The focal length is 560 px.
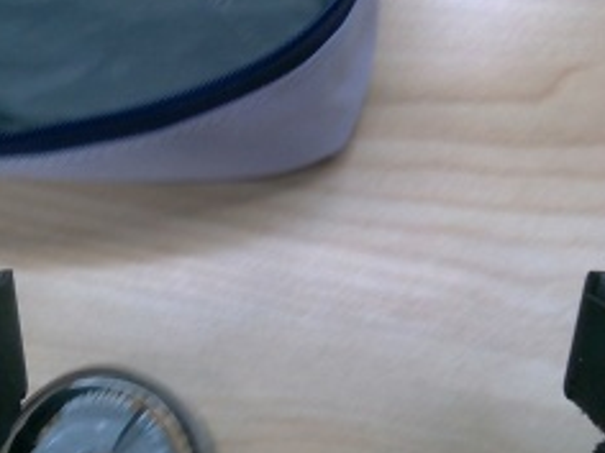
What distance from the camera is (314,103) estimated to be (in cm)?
13.5

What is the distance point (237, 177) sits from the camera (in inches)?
5.71

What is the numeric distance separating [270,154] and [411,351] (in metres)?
0.058

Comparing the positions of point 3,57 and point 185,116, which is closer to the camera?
point 185,116

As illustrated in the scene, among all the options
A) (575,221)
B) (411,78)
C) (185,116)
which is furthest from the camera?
(411,78)

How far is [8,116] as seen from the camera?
15.8cm

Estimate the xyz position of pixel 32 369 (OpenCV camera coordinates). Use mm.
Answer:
(-70, 37, 136)

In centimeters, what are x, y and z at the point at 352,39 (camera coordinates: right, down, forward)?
(1.2, -4.5, 13.8)

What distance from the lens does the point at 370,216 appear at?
0.489 ft

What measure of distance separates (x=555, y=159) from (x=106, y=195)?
122 mm

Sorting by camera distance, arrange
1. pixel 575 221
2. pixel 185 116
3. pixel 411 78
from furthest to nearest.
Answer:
pixel 411 78 > pixel 575 221 > pixel 185 116

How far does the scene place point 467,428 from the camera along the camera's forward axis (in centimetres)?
12.5

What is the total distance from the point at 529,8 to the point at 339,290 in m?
0.105

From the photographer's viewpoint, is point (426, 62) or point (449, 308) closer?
point (449, 308)

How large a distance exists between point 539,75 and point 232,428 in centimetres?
12.7

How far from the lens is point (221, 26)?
17.0 cm

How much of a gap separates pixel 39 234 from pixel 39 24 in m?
0.074

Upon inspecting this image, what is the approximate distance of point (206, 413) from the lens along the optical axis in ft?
0.425

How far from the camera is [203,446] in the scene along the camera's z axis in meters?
0.126

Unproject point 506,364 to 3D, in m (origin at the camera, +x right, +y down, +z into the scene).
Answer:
(0.046, 0.032, 0.131)

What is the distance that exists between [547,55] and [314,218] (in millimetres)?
83

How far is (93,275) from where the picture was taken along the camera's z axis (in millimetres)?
147
